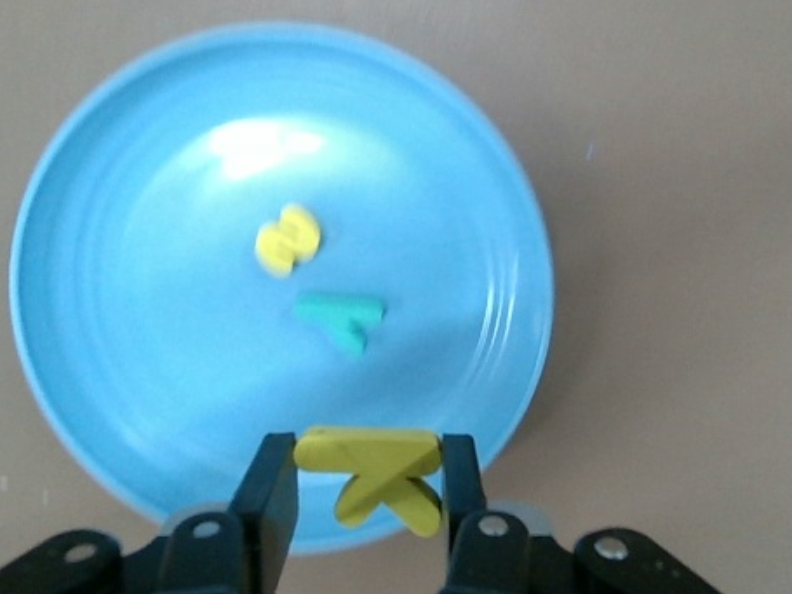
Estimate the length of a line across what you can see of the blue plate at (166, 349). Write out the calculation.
True size ≈ 19.4 cm
Edges: (10, 304), (541, 215)
Apparent size = √((541 - 10)² + (304 - 215)²) = 538 px
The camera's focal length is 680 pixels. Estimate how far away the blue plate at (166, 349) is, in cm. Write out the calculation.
Depth = focal length · true size / apparent size = 680 · 19.4 / 538 = 24.5 cm
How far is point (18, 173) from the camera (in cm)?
26.1
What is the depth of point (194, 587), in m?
0.095
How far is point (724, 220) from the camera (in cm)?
26.8
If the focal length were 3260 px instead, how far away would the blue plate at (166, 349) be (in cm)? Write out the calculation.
Depth = focal length · true size / apparent size = 3260 · 19.4 / 538 = 117.6 cm
